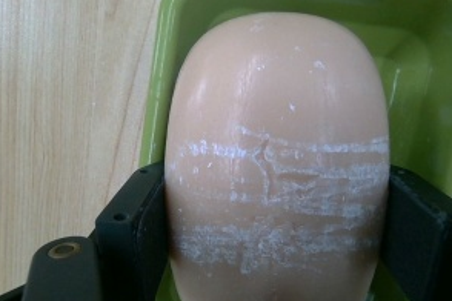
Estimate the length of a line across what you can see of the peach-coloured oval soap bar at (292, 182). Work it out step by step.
True size ≈ 5.1 cm
Edge pixels: (166, 182), (386, 182)
Size in the image = 386 - 166 = 220 px
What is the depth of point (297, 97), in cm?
6.8
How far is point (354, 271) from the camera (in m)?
0.08
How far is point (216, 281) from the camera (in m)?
0.07
